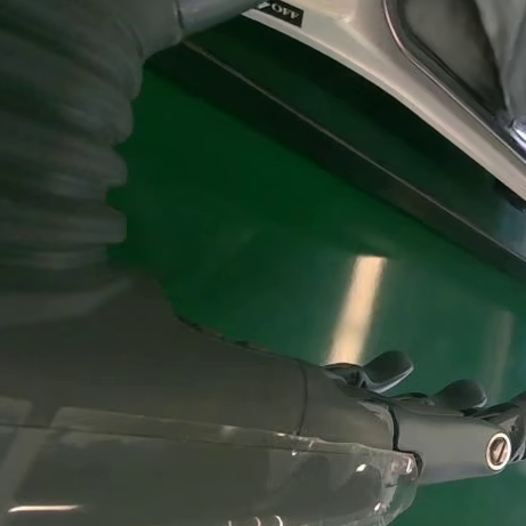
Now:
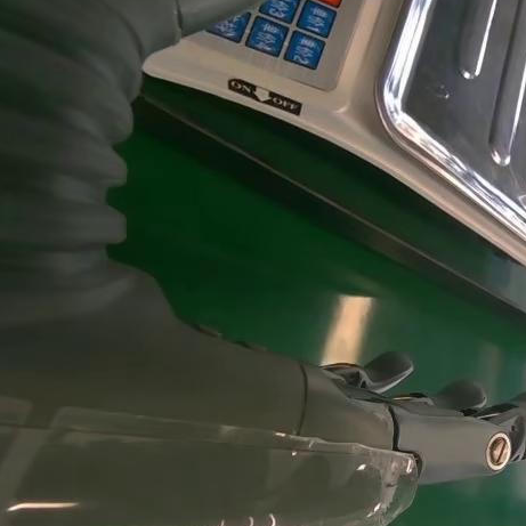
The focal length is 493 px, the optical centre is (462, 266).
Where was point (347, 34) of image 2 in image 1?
out of view
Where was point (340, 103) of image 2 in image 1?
[345, 11]
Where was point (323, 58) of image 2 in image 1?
out of view
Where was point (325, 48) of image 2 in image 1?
out of view
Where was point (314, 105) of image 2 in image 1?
[316, 13]
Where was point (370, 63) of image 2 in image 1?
out of view
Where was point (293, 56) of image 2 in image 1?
out of view
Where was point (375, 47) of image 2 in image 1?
out of view
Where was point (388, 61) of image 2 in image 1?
out of view
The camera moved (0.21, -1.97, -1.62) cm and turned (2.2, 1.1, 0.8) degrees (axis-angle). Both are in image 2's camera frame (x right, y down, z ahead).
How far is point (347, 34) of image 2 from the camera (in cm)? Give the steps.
Same point in image 1: out of view, so can't triangulate
Estimated depth ≈ 19.9 cm
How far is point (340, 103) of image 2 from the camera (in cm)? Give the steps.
Same point in image 1: (345, 11)
Lens distortion: small
With the camera's turn undone = (345, 11) rotated by (-2.2, -1.1, -0.8) degrees = (334, 35)
Disparity in y = 35 - 103 = -68 px
Pixels from centre = 35 - 266 = -231 px
Depth = (focal length * move down - pixels from centre * move ahead) / disparity = (493 * (-1.97) - (-231) * (-1.62)) / (-68) = (-971.21 - 374.22) / (-68) = -1345.43 / (-68) = 19.8 cm
